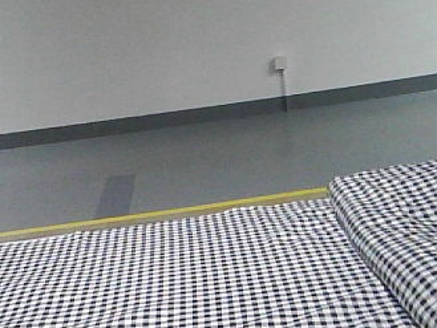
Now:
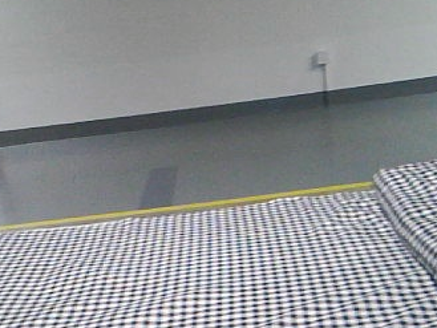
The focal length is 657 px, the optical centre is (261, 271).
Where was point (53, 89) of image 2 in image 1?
[6, 97]
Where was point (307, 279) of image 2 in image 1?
[262, 292]
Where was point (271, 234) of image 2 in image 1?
[226, 245]
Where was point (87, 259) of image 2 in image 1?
[33, 276]
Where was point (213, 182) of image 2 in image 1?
[171, 190]
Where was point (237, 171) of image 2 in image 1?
[195, 178]
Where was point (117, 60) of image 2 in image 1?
[71, 66]
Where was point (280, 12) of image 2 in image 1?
[237, 17]
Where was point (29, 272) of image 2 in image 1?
out of view
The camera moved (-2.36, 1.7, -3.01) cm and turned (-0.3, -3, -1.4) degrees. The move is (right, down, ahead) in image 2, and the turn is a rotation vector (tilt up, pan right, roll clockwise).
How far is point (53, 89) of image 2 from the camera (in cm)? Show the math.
Match in image 1: (6, 97)
Lens distortion: small
Without the rotation = (6, 97) rotated by (0.3, 3, 1.4) degrees = (49, 91)
Parallax in x = 49 − 53 = -4 px, too small to triangulate
Depth ≈ 465.5 cm
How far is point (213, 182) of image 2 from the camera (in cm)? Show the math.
Match in image 1: (171, 190)
Lens distortion: small
Without the rotation = (171, 190) rotated by (0.3, 3, 1.4) degrees = (208, 185)
Parallax in x = 208 − 213 = -5 px, too small to triangulate
Depth ≈ 348.1 cm
